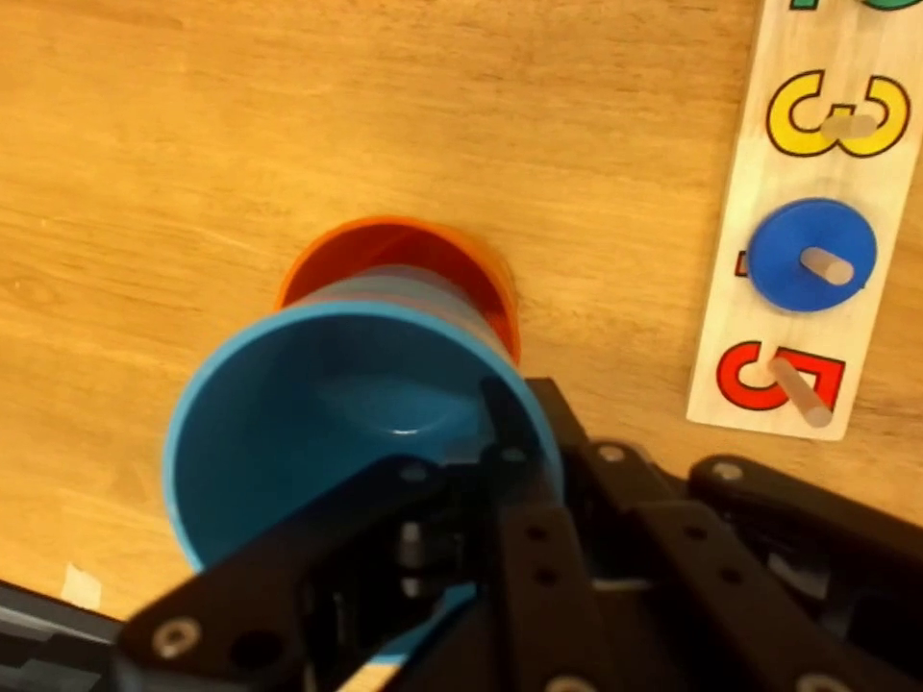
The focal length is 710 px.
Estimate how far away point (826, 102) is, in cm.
22.8
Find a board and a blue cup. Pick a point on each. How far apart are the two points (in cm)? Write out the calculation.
Board: at (846, 59), depth ≈ 22.4 cm
Blue cup: at (337, 387), depth ≈ 21.2 cm
Difference in the image plane ≈ 19.1 cm
Depth difference = 22.4 − 21.2 = 1.2 cm
Total distance = √(difference in the image plane² + depth difference²) = √(19.1² + 1.2²) = 19.1 cm
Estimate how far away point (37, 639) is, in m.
0.799
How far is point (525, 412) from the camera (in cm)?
14.4
